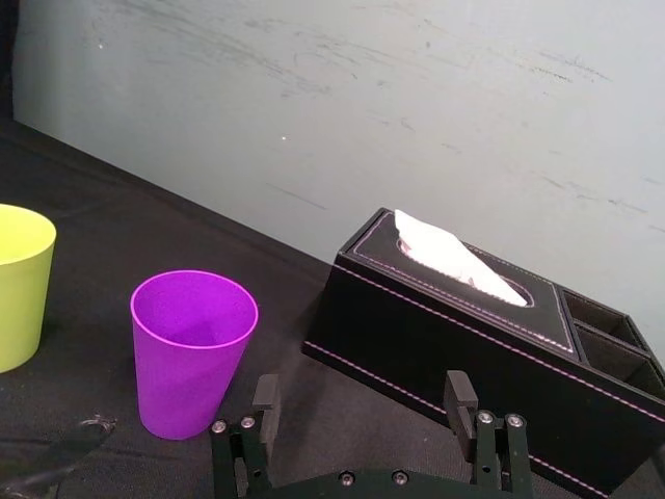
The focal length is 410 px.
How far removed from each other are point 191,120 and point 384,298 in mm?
612

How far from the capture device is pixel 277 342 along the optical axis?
0.326 meters

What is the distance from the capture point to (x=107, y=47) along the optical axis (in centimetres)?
74.2

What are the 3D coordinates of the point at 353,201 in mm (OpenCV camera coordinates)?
(29, -93, 693)

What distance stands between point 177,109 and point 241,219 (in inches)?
9.04

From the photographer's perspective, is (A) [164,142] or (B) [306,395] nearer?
(B) [306,395]

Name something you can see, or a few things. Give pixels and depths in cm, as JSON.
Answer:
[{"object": "tissue box", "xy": [468, 343], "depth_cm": 27.2}, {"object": "purple cup", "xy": [192, 349], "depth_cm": 18.6}, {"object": "yellow-green cup", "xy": [21, 286], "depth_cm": 20.7}]

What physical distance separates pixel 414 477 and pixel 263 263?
1.049ft

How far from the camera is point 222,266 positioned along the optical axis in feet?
1.286

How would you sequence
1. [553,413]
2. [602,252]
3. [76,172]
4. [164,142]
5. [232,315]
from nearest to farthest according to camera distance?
[232,315] < [553,413] < [76,172] < [602,252] < [164,142]

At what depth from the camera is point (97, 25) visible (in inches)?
28.89

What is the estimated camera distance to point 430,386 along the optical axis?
29.5 cm

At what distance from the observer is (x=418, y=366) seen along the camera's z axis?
293 millimetres

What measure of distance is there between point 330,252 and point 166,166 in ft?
1.195

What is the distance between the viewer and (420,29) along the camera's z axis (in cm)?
57.1

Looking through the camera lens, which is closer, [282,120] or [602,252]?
[602,252]

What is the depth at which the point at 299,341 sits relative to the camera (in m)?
0.335

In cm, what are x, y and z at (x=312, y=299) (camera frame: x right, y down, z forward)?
(-2.3, 4.2, 39.0)
